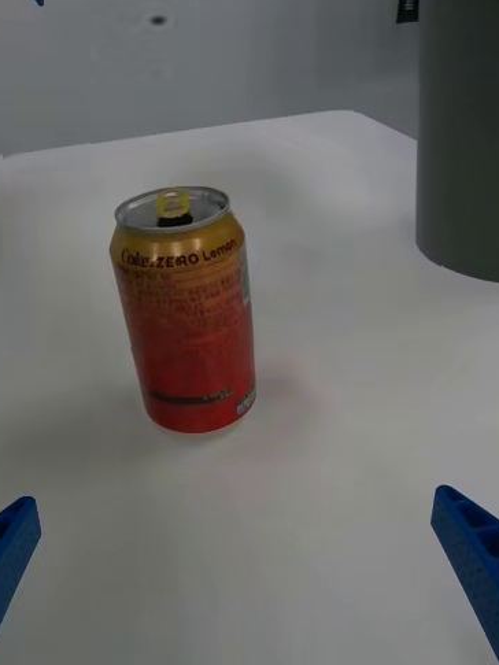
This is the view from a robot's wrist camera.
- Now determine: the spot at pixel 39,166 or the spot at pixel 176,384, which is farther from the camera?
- the spot at pixel 39,166
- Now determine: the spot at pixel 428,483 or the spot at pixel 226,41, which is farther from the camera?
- the spot at pixel 226,41
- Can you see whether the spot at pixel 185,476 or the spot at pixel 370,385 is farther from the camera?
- the spot at pixel 370,385
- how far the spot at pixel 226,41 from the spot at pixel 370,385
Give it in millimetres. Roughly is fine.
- 1480 mm
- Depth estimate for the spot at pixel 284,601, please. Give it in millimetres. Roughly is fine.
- 215 mm
